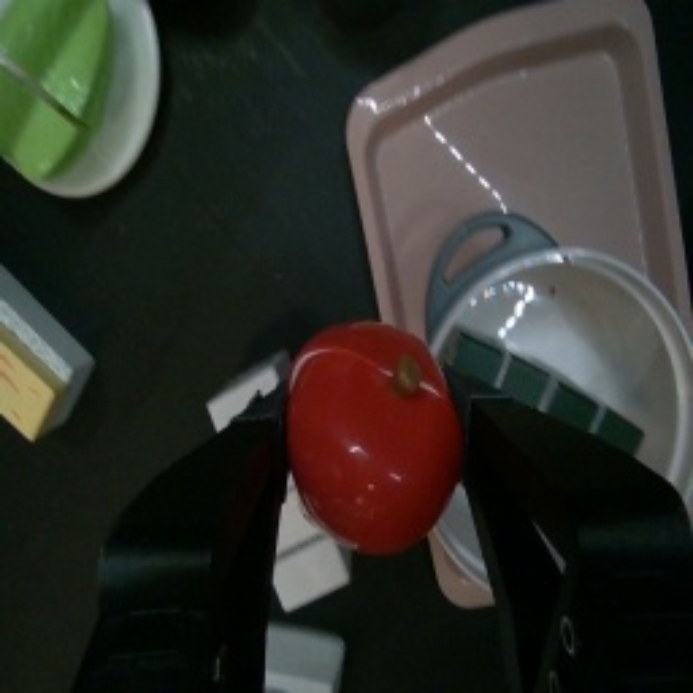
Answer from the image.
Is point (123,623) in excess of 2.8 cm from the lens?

Yep.

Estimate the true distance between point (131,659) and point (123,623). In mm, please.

Around 5 mm.

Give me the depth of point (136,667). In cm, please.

Around 6.5 cm.

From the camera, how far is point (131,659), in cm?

Around 6.6 cm.

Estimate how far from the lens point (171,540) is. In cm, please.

Around 7.2 cm.

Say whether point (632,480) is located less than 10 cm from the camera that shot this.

Yep.

